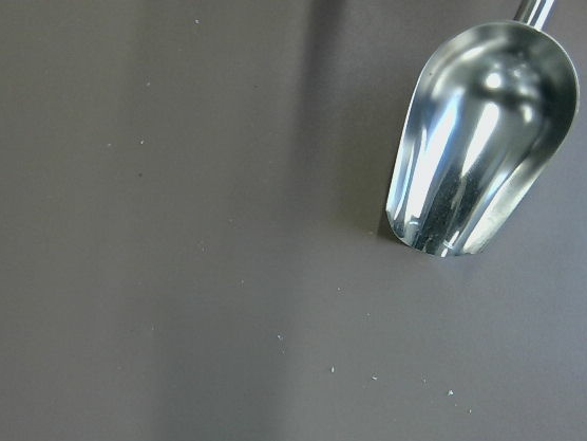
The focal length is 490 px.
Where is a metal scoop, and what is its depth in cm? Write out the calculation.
Pixel: (483, 144)
Endpoints: (417, 81), (545, 166)
Size in pixels = sqrt((545 - 417)^2 + (166 - 81)^2) = 154 px
Physical size: about 9.6 cm
Distance from the camera = focal length * physical size / size in pixels = 490 * 9.6 / 154 = 30.5 cm
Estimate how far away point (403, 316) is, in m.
0.334
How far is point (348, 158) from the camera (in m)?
0.340
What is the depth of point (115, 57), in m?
0.351
